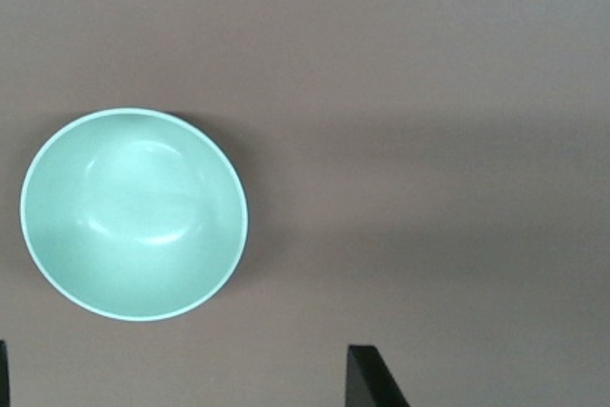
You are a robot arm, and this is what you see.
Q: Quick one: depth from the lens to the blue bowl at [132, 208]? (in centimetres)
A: around 38.9 cm
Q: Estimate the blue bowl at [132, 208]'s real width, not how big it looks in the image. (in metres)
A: around 0.137 m
